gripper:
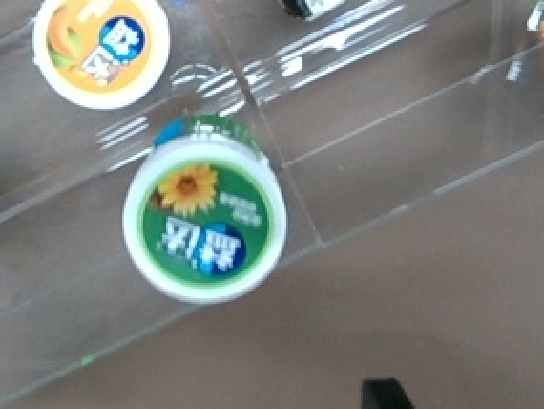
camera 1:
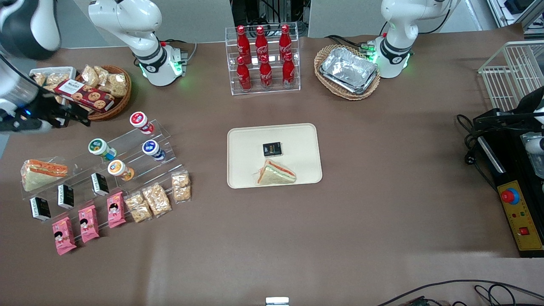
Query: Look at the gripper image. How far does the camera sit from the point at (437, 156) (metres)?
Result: 0.489
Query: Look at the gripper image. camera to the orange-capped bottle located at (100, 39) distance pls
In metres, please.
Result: 0.286
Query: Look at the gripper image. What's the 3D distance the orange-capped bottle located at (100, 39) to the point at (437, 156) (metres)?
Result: 0.270
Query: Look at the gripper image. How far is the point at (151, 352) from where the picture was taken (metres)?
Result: 0.507
